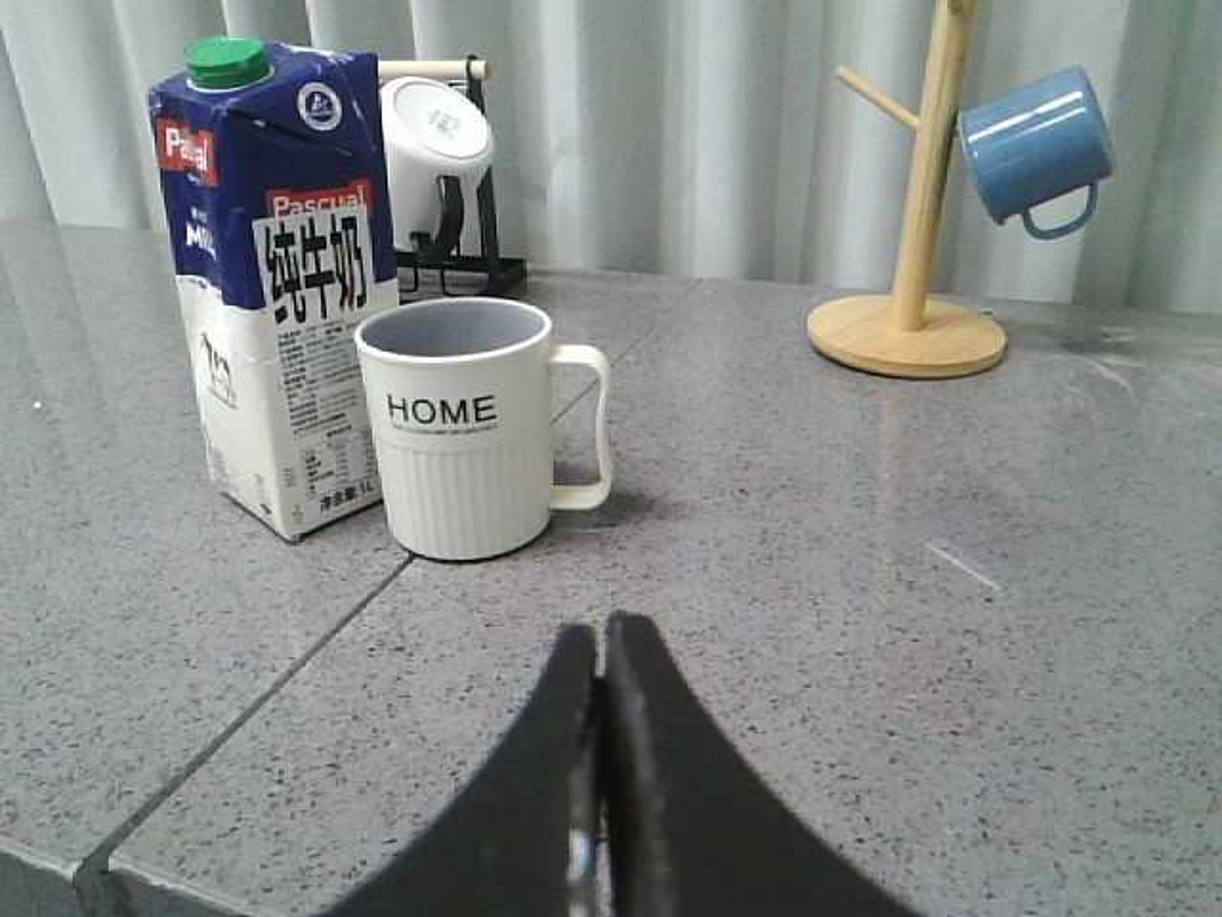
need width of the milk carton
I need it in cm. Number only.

9.1

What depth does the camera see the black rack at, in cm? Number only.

75.0

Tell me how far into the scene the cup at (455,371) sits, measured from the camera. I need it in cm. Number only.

36.6

